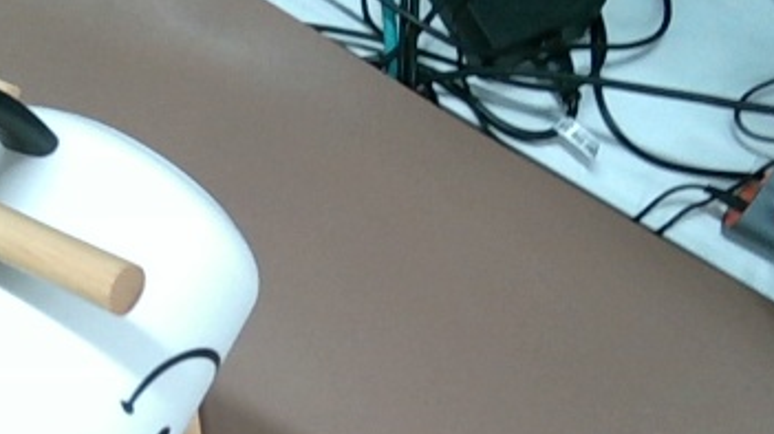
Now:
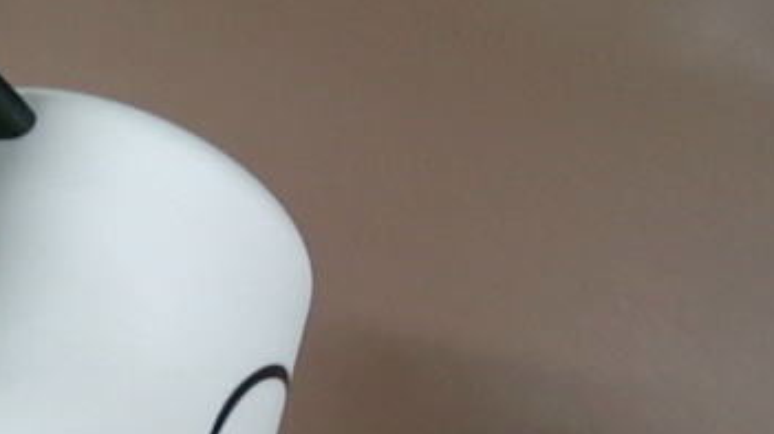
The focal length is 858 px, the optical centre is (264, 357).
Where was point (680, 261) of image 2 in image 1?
out of view
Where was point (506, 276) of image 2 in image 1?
out of view
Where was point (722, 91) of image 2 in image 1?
out of view
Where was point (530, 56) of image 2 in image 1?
out of view
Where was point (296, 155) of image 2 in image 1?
out of view
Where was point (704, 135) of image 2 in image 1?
out of view
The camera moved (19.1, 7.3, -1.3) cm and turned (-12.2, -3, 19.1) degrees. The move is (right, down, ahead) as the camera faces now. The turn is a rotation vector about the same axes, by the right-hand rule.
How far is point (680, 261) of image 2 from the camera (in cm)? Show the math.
In image 1: out of view, so can't triangulate
Depth by eye ≈ 47.6 cm
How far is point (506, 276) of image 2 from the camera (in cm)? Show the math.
In image 1: out of view, so can't triangulate
Depth by eye ≈ 47.9 cm
